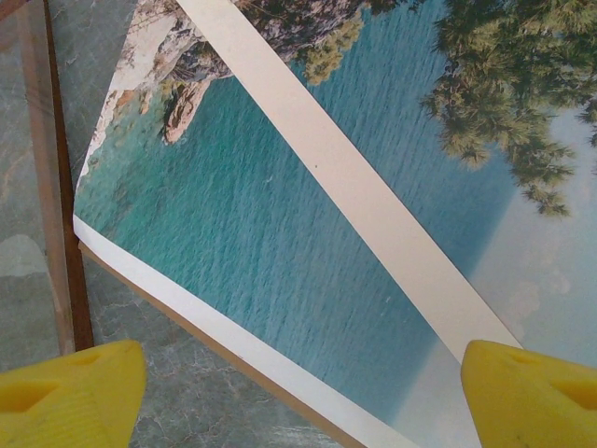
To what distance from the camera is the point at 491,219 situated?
0.502 ft

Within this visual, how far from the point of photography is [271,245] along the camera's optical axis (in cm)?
19.7

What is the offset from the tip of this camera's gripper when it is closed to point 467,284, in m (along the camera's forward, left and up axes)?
(0.064, -0.071, 0.008)

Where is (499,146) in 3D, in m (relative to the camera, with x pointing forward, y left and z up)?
(0.151, -0.082, 0.031)

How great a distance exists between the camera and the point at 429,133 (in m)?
0.162

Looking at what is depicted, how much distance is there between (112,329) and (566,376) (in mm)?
265

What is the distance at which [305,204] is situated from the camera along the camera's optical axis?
18.8 cm

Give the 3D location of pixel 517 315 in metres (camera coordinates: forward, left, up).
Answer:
(0.150, -0.089, -0.039)

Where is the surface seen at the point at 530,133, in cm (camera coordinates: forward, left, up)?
(14.6, -9.2, 3.6)

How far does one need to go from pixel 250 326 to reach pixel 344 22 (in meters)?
0.166

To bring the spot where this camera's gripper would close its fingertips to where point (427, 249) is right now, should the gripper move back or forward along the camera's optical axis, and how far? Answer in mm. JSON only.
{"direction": "forward", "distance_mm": 70}

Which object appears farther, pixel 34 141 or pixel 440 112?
pixel 34 141

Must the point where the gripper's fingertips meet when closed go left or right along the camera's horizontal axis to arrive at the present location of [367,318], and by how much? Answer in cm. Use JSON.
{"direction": "right", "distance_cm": 3.1}

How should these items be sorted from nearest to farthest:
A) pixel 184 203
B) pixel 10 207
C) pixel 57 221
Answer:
1. pixel 184 203
2. pixel 57 221
3. pixel 10 207

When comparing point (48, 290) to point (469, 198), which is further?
point (48, 290)

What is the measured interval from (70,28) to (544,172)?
32.0 cm

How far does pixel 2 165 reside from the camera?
30.6cm

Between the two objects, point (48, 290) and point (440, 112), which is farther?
point (48, 290)

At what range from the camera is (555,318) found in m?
0.144

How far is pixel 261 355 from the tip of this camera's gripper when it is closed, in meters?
0.117

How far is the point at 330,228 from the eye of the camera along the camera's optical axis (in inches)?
7.19

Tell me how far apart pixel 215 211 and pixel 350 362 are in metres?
0.111

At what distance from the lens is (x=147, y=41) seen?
0.233 metres

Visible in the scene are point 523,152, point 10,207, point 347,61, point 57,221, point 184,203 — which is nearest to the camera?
point 523,152

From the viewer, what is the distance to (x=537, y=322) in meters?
0.147

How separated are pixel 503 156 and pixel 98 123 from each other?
25.1cm

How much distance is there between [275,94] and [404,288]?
0.119 metres
